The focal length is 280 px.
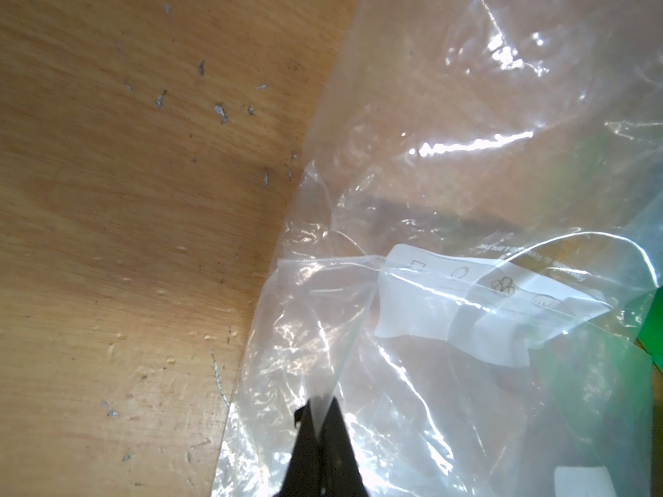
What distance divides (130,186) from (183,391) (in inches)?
3.59

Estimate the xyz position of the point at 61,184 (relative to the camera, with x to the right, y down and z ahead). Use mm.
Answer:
(-110, -25, 107)

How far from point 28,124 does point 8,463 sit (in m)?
0.13

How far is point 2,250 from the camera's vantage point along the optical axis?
0.337ft

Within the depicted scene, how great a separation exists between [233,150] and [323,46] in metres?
0.07

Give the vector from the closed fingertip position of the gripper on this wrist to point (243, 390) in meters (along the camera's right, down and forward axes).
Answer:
(-0.040, 0.015, 0.042)

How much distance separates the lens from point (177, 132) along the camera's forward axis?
0.391 ft

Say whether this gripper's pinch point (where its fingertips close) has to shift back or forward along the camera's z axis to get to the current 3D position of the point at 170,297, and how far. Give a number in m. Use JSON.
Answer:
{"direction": "forward", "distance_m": 0.029}

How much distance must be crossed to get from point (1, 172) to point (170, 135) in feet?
0.21

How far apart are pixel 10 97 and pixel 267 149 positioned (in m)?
0.10

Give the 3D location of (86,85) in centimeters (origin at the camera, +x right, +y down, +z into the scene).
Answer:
(-9.9, -6.2, 10.8)

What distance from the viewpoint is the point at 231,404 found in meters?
0.14

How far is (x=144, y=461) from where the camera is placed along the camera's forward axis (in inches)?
4.91

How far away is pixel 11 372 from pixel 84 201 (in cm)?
7.2

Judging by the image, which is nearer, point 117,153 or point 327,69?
point 117,153

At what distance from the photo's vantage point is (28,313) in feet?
0.35

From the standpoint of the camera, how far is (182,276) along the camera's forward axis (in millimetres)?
124

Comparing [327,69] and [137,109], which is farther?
[327,69]

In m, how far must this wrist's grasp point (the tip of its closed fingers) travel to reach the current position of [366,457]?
0.09

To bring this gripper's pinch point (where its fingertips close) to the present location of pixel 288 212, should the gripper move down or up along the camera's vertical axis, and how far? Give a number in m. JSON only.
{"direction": "up", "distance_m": 0.068}

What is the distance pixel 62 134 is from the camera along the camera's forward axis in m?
0.11

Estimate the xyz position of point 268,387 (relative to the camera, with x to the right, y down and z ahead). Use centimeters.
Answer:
(-3.3, 6.7, 14.0)

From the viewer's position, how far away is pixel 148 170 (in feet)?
0.38

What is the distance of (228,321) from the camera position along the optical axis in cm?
13.2
